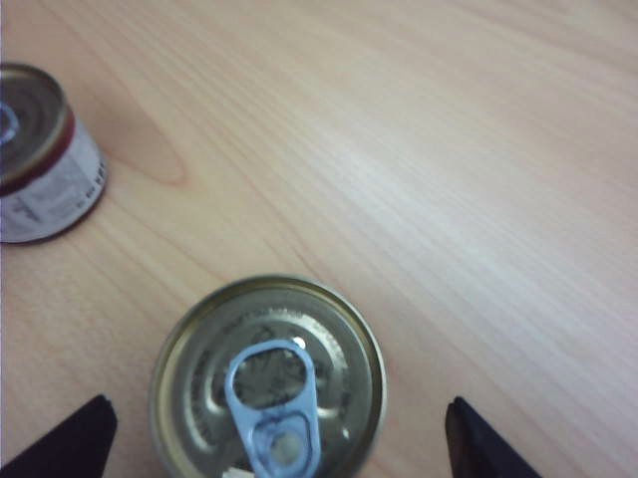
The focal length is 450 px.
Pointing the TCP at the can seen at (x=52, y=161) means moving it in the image up.
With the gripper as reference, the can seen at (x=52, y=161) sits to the left.
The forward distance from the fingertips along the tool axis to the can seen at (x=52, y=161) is 7.5 centimetres.
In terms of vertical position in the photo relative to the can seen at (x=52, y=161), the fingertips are further down.
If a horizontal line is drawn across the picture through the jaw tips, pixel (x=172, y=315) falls above it.
